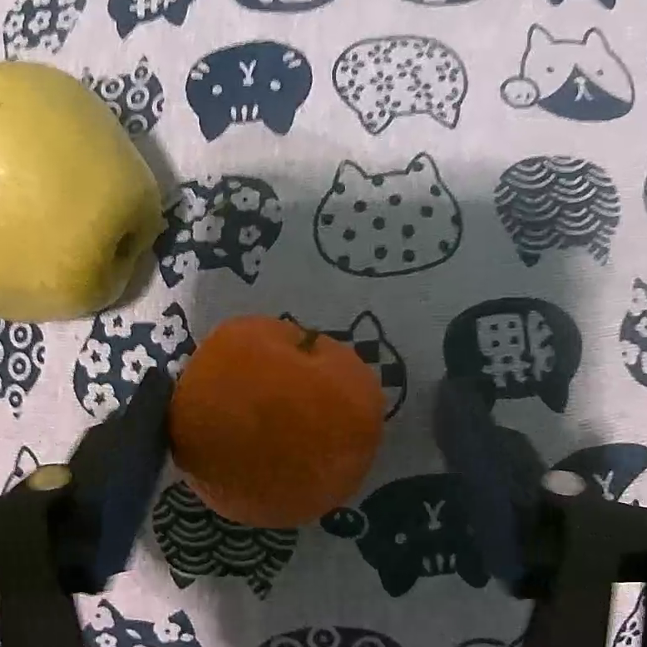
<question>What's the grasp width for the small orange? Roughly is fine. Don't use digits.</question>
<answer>four centimetres</answer>
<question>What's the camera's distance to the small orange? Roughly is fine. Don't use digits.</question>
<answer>nine centimetres</answer>
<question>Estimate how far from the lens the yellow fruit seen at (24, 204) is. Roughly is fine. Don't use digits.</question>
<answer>ten centimetres</answer>
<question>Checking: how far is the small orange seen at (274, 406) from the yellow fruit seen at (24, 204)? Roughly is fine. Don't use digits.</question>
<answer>seven centimetres</answer>
